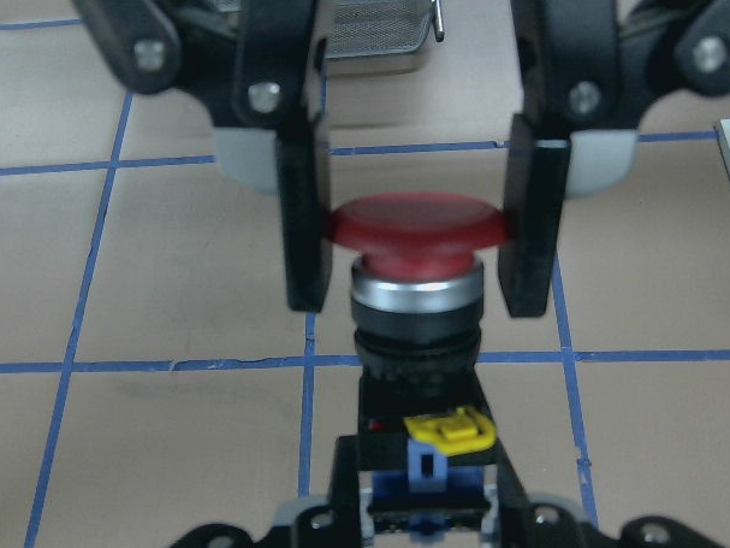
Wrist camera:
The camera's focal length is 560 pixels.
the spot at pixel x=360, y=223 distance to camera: 11.7 cm
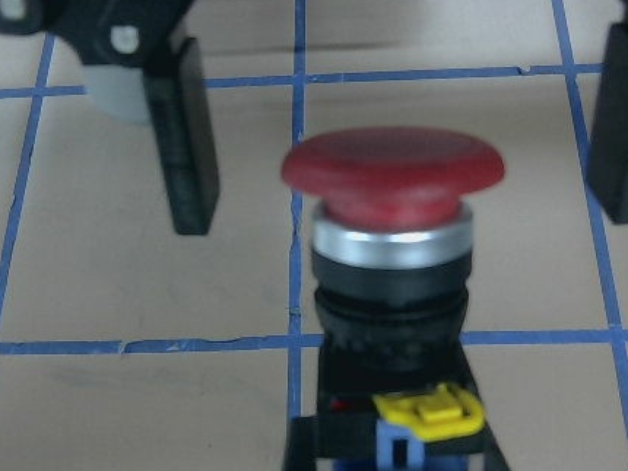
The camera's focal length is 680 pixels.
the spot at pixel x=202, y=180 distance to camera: 14.7 cm
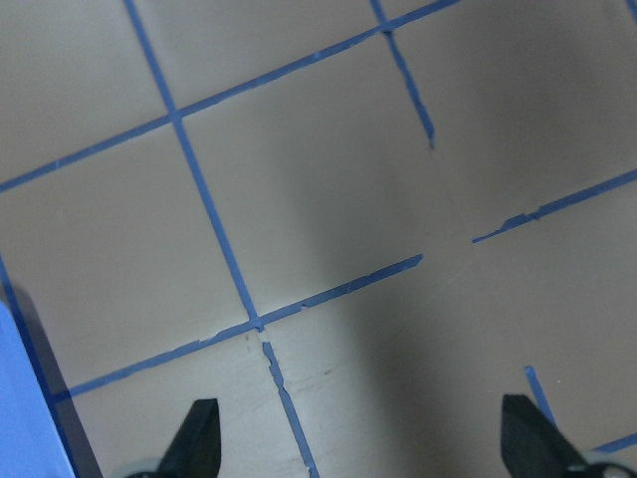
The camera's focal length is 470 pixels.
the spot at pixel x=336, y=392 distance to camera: 47.0 cm
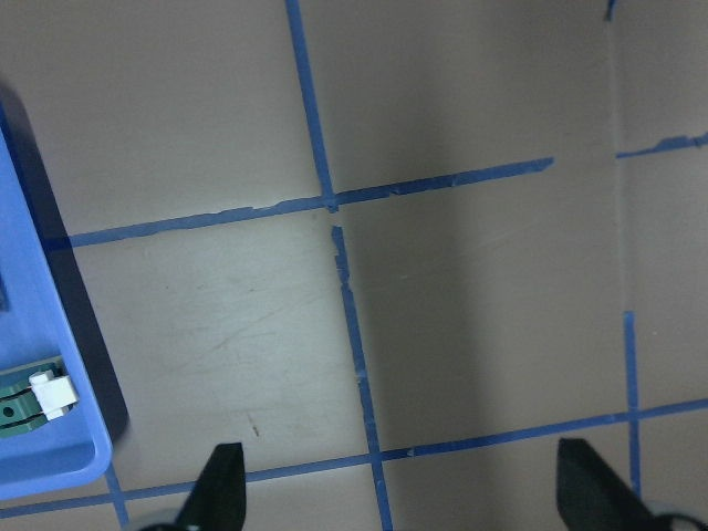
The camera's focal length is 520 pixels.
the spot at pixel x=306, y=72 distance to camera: 38.8 cm
